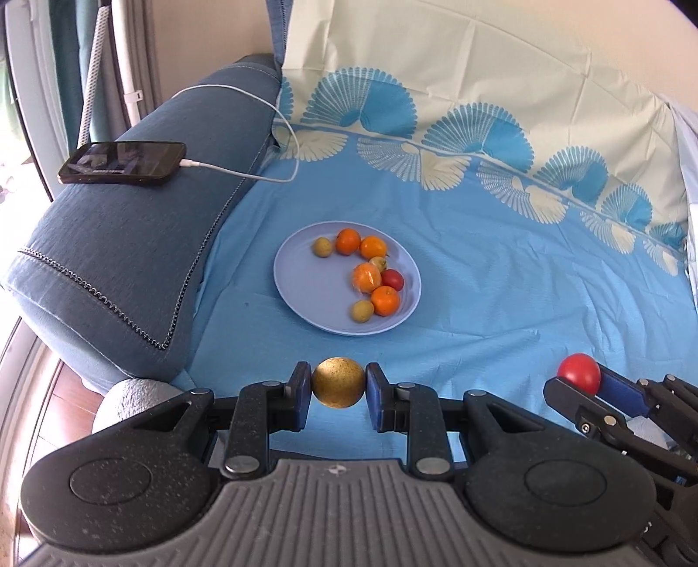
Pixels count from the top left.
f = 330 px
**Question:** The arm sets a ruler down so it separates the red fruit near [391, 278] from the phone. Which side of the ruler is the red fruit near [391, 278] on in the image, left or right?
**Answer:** right

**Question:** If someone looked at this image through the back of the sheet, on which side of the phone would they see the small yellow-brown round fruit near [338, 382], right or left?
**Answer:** left

